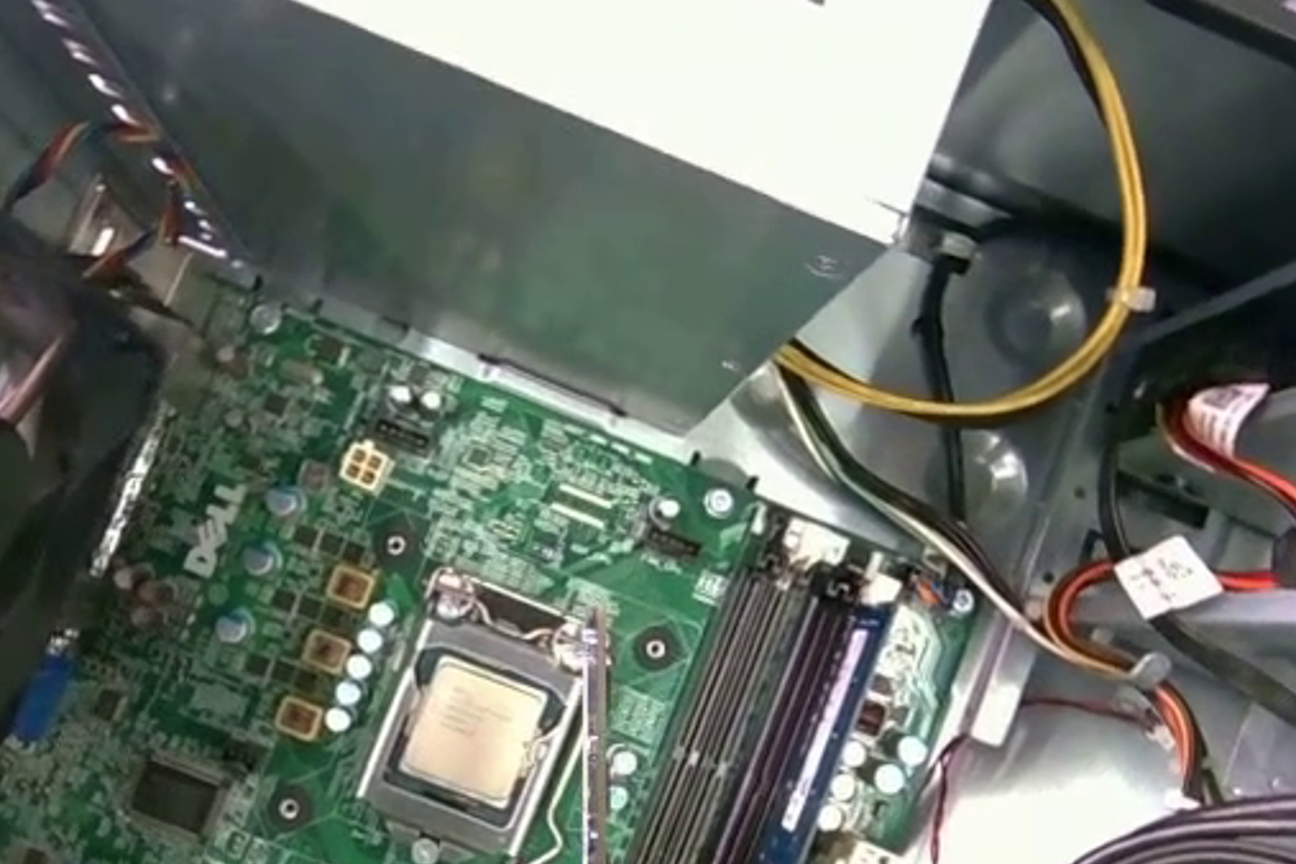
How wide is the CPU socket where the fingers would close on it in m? 0.048
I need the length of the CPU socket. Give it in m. 0.067
